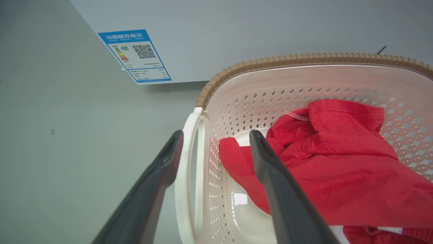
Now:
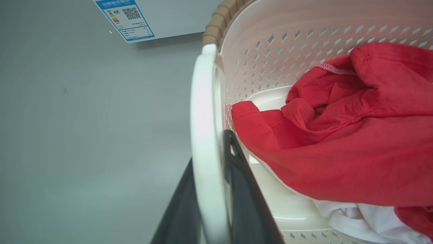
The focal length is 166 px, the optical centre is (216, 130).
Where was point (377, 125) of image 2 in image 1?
moved
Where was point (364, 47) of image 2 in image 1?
moved
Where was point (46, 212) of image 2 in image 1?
out of view
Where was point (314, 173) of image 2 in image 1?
out of view
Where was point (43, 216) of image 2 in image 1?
out of view
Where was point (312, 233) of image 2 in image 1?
out of view
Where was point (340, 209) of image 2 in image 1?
out of view
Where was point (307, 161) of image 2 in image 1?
out of view
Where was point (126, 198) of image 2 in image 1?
out of view
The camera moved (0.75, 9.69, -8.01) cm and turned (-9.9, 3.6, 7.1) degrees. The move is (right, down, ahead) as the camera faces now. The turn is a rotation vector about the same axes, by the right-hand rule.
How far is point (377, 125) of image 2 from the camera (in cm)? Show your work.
In image 1: it moved, so can't triangulate
Estimated depth ~ 13.6 cm
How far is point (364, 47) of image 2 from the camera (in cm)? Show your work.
In image 1: it moved, so can't triangulate
Estimated depth ~ 15.3 cm
